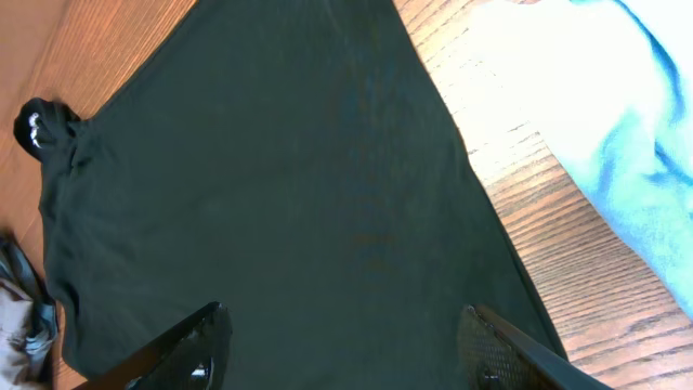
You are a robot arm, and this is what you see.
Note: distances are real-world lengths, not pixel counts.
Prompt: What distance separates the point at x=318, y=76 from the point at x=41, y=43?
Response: 17.6 in

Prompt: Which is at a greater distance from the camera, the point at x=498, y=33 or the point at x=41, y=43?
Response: the point at x=41, y=43

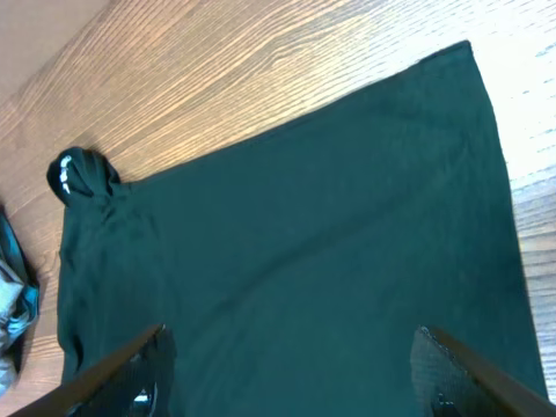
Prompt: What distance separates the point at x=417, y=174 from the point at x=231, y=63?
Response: 8.3 in

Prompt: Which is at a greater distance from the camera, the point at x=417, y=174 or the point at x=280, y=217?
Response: the point at x=280, y=217

